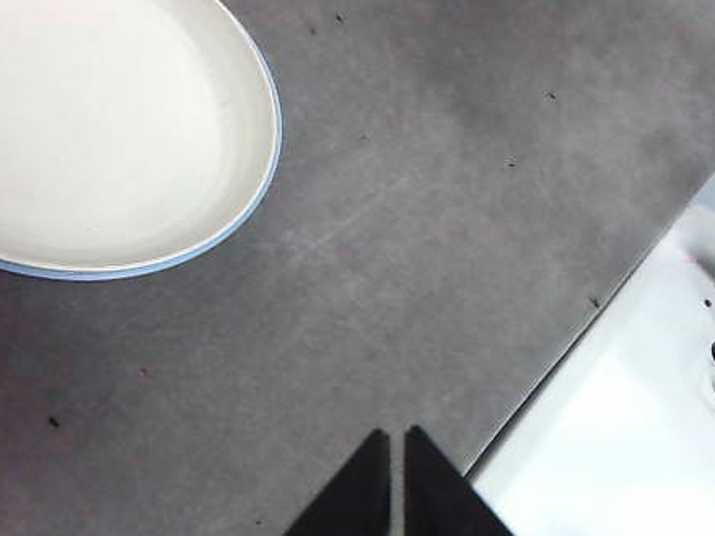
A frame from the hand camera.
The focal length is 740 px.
Identify whichever of the surface at column 80, row 528 and the white plate at column 46, row 83 lies farther from the camera.
white plate at column 46, row 83

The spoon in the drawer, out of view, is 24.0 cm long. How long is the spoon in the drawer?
The spoon in the drawer is 24.0 cm long.

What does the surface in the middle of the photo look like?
It is a dull, mottled grey surface with small dark specks scattered on it.

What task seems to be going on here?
The task isn't clear, as the gripper isn't holding anything in view.

How far into the scene is the surface at column 494, row 326, counting from the camera? Report lengths in centimeters. A rough figure will do. Digits only.
43

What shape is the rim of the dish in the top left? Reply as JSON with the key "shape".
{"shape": "round"}

